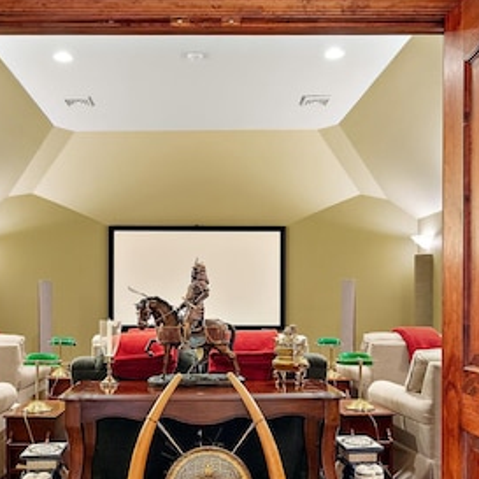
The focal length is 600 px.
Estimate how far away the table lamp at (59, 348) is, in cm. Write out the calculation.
Edge pixels: (66, 336), (65, 378)
Real size: about 28.1 cm
Size in the image = sqrt((66 - 65)^2 + (378 - 336)^2) = 42 px
Distance = focal length * real size / size in the image = 600 * 28.1 / 42 = 401.4 cm
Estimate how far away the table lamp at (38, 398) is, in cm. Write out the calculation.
Edge pixels: (42, 351), (42, 413)
Real size: about 38.7 cm
Size in the image = 413 - 351 = 62 px
Distance = focal length * real size / size in the image = 600 * 38.7 / 62 = 374.5 cm
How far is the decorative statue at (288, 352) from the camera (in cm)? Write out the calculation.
Edge pixels: (294, 326), (295, 385)
Real size: about 30.5 cm
Size in the image = sqrt((295 - 294)^2 + (385 - 326)^2) = 59 px
Distance = focal length * real size / size in the image = 600 * 30.5 / 59 = 310.2 cm
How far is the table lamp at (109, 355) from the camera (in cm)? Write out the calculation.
Edge pixels: (112, 319), (108, 393)
Real size: about 38.8 cm
Size in the image = sqrt((112 - 108)^2 + (393 - 319)^2) = 74 px
Distance = focal length * real size / size in the image = 600 * 38.8 / 74 = 314.6 cm
